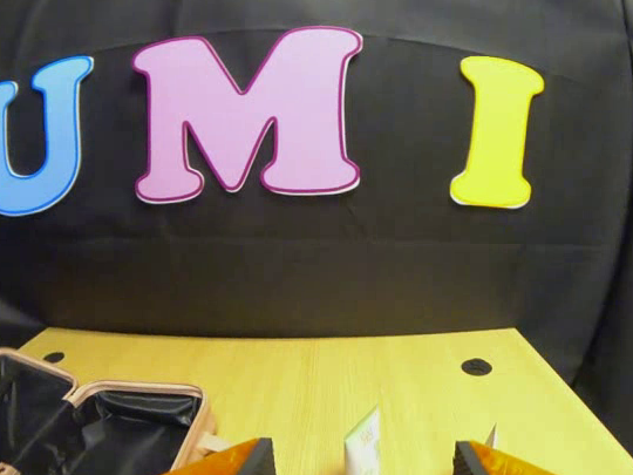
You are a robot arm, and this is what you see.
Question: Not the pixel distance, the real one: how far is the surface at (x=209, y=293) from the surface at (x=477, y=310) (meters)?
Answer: roughly 0.515 meters

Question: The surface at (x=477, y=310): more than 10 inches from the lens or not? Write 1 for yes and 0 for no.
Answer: 1

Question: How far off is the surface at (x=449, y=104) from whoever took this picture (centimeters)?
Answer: roughly 53.3 centimeters

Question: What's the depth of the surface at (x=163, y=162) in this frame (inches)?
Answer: roughly 21.1 inches

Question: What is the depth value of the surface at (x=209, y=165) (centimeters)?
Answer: roughly 54.5 centimeters

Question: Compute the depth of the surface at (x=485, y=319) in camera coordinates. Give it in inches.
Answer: roughly 27.0 inches

